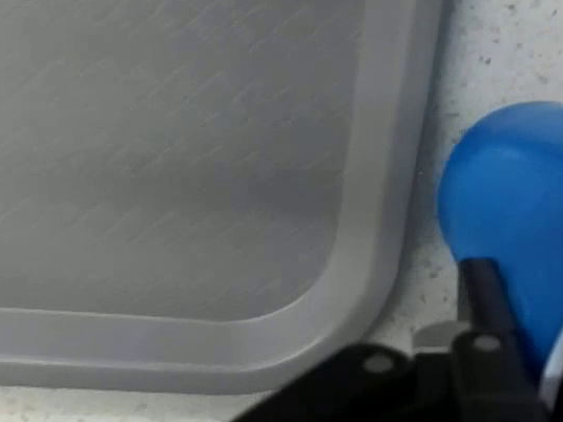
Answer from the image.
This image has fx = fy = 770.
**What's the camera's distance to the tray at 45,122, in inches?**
9.5 inches

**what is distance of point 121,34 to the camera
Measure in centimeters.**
23.1 centimeters

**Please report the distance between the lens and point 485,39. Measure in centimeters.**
23.6 centimeters

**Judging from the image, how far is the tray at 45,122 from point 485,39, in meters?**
0.138 meters

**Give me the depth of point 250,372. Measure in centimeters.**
26.7 centimeters

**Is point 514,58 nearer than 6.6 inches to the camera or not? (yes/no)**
no

